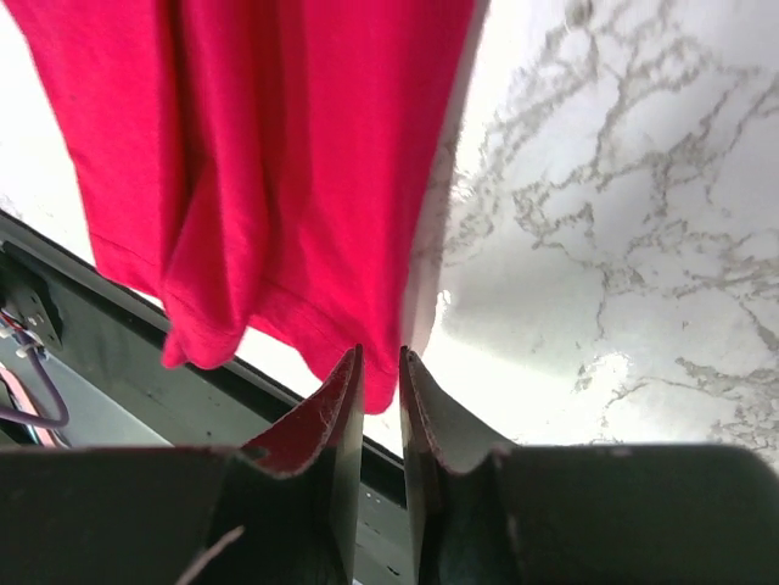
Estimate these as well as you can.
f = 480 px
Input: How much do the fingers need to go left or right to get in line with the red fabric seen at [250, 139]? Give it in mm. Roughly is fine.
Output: 38 mm to the left
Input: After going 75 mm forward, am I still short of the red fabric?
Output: No
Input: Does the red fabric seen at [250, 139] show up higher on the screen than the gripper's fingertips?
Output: Yes
